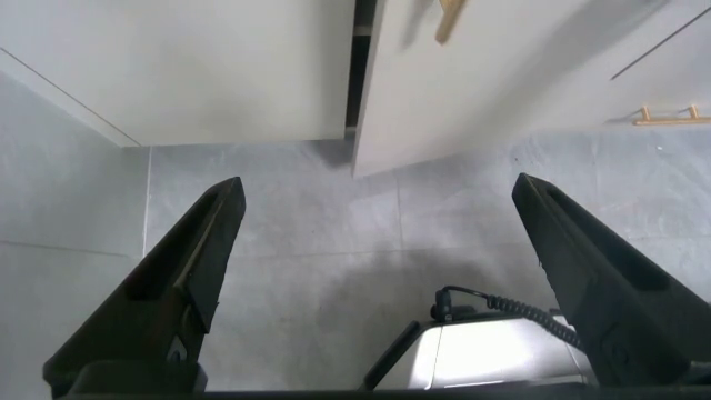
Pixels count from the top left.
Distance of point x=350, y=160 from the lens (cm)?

The distance from the camera to point x=350, y=160 is 82cm.

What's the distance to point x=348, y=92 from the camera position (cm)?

The camera depth at point x=348, y=92 is 54cm.

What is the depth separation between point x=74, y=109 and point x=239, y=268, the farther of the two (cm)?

Point x=239, y=268 sits deeper in the scene than point x=74, y=109, by 26cm.

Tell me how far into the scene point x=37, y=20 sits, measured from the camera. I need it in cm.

The camera sees point x=37, y=20 at a depth of 35cm.

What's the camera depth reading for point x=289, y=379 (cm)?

The distance between the lens and point x=289, y=379 is 74cm.

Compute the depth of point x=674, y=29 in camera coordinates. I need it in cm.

Along the camera's viewing axis, point x=674, y=29 is 43cm out.

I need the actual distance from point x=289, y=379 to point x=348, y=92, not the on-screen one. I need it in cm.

The 3D distance between point x=289, y=379 and point x=348, y=92 comes to 57cm.

